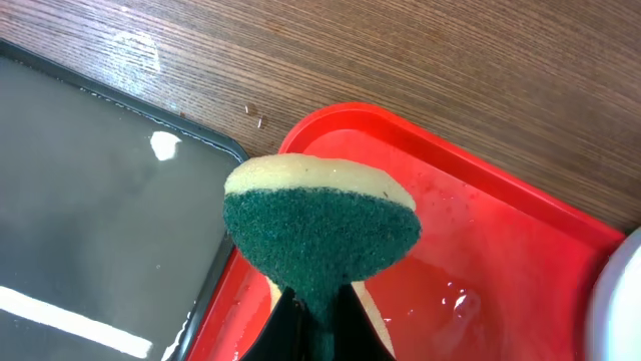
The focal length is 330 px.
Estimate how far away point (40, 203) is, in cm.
18.9
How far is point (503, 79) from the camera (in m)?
0.23
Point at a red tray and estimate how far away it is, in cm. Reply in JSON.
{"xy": [482, 299], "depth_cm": 22.9}
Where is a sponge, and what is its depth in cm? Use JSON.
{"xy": [324, 225], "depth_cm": 8.2}
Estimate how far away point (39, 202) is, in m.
0.19
